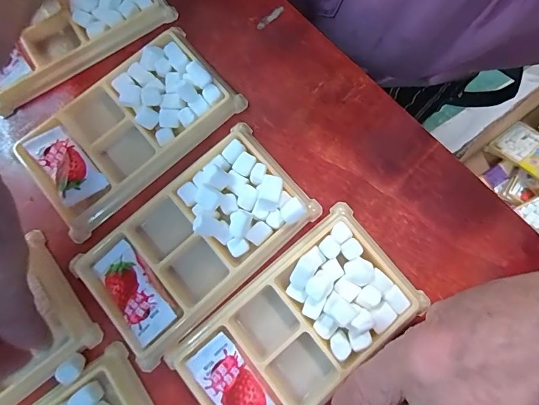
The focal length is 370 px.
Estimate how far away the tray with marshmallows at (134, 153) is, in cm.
23.9
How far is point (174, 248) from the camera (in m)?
0.211
